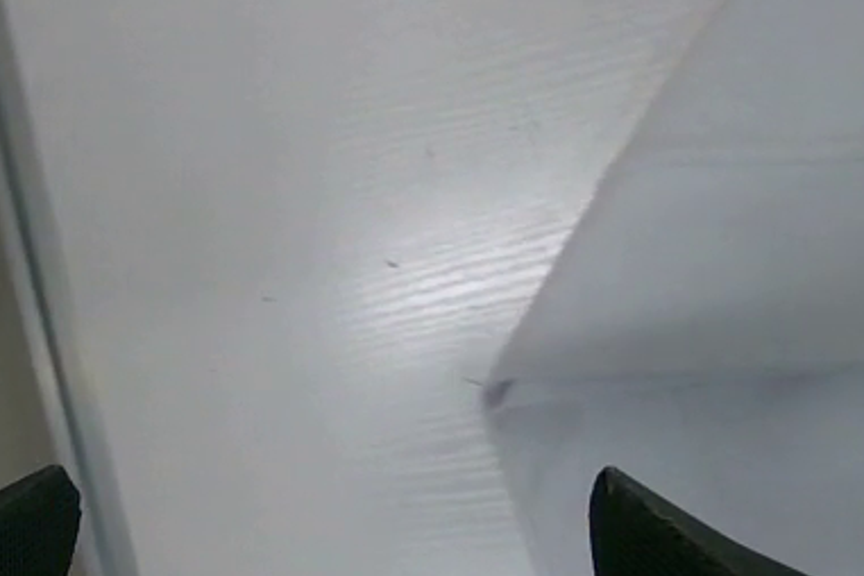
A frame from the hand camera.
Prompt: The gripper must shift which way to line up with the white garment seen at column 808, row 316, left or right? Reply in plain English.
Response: right

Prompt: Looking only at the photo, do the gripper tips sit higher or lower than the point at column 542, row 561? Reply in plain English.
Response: The gripper tips are higher in the photo.

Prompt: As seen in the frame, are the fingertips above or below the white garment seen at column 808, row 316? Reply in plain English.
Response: The fingertips appear below the white garment seen at column 808, row 316 in the frame.

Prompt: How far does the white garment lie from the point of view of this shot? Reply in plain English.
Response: The depth is 11.5 in.

